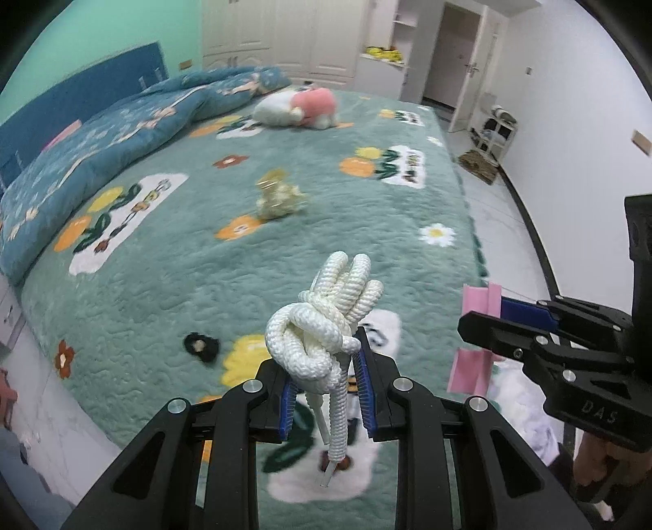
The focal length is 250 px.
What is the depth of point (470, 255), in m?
0.371
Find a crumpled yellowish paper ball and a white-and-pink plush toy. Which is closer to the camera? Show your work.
Crumpled yellowish paper ball: pixel (279, 200), depth ≈ 36.8 cm
White-and-pink plush toy: pixel (298, 108), depth ≈ 61.5 cm
Comparison: 36.8 < 61.5
Answer: crumpled yellowish paper ball
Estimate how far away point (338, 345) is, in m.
0.086
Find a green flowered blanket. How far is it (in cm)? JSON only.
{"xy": [401, 261], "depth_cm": 35.6}
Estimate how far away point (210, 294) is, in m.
0.307
